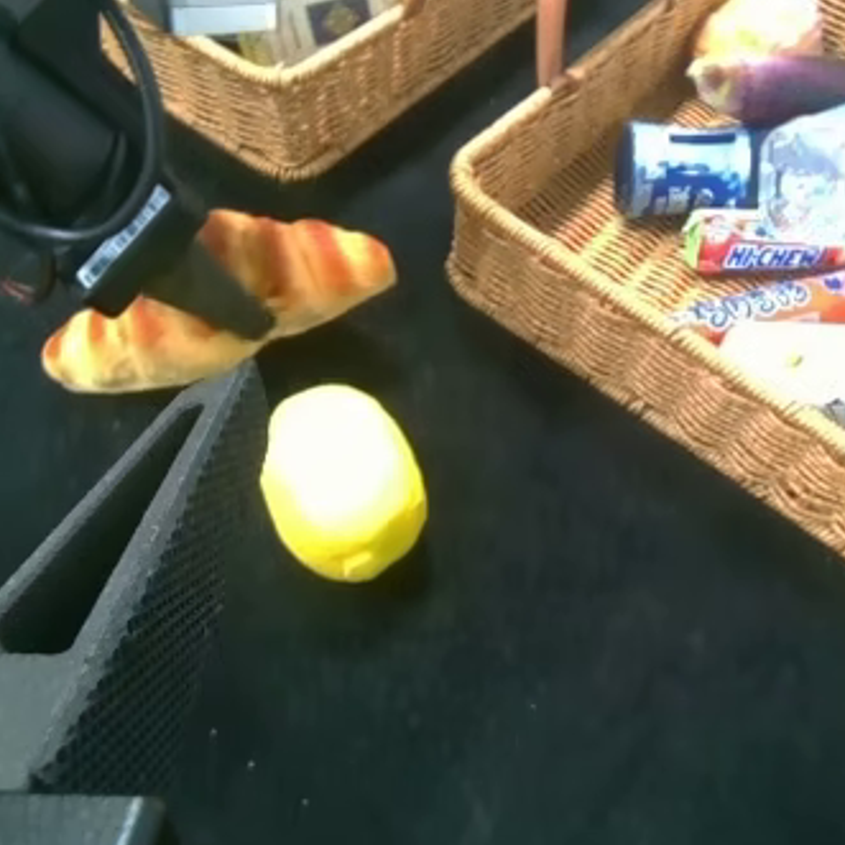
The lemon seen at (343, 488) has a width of 2in.
